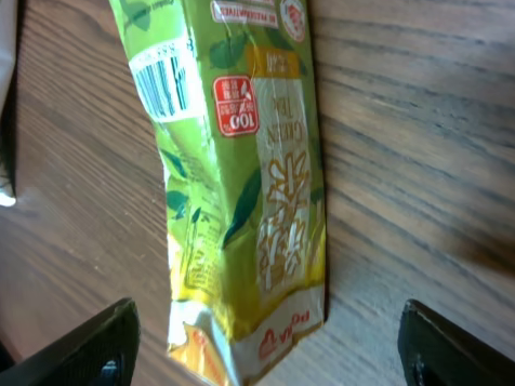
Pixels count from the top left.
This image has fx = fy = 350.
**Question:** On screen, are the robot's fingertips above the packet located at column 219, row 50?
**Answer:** no

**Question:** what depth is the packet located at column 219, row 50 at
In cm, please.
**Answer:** 8.9

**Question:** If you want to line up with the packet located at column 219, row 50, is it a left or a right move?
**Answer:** left

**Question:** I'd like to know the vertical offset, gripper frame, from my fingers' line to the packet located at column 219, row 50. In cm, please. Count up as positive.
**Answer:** 6.6

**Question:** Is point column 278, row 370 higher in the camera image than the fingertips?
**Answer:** no

